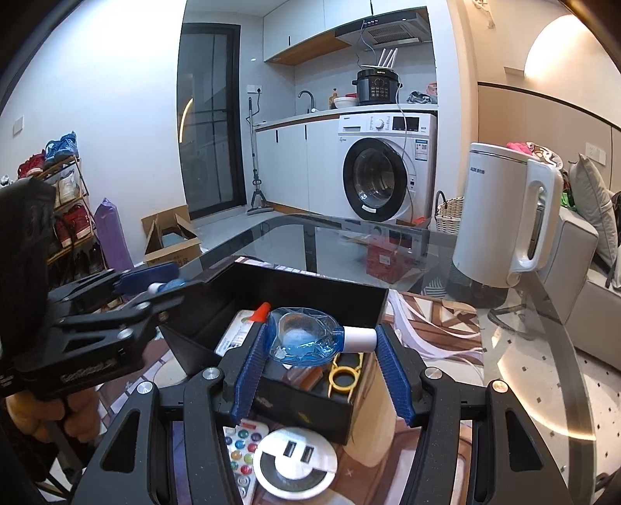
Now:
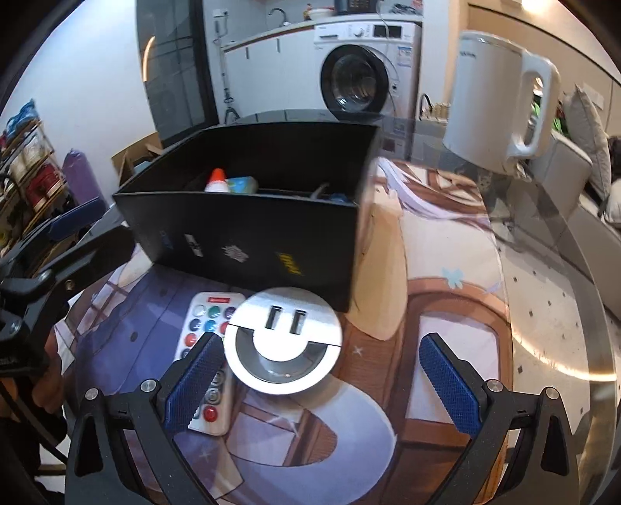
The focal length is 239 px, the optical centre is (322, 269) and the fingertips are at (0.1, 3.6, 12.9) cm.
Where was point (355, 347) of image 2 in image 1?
[347, 470]
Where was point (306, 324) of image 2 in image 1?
[313, 456]
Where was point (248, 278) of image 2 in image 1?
[270, 412]
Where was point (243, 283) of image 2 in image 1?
[266, 414]
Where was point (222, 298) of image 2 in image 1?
[250, 425]
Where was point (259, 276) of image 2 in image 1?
[278, 411]
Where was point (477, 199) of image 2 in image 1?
[475, 329]
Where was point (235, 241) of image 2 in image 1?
[264, 396]
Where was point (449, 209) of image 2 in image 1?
[445, 347]
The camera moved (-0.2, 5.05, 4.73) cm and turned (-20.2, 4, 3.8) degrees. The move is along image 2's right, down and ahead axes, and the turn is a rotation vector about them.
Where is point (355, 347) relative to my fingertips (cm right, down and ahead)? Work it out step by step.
In image 1: (347, 470)
Lens distortion: too large to triangulate
Estimated depth ≈ 12.5 cm
Right of the camera ≈ 1.8 cm
Down from the camera ≈ 4.3 cm
From the fingertips = (right, down, depth) - fingertips = (1.8, 4.3, 12.5) - (0.1, 3.6, 12.9) = (1.7, 0.7, -0.4) cm
Between the fingers? yes
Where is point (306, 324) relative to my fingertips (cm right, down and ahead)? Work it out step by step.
In image 1: (313, 456)
Lens distortion: too large to triangulate
Estimated depth ≈ 11.5 cm
Right of the camera = (x - centre x) × depth / focal length = (306 - 322) × 11.5 / 239 = -0.8 cm
Down from the camera = (y - centre y) × depth / focal length = (324 - 269) × 11.5 / 239 = 2.6 cm
From the fingertips = (right, down, depth) - fingertips = (-0.8, 2.6, 11.5) - (0.1, 3.6, 12.9) = (-0.9, -1.0, -1.4) cm
Between the fingers? maybe
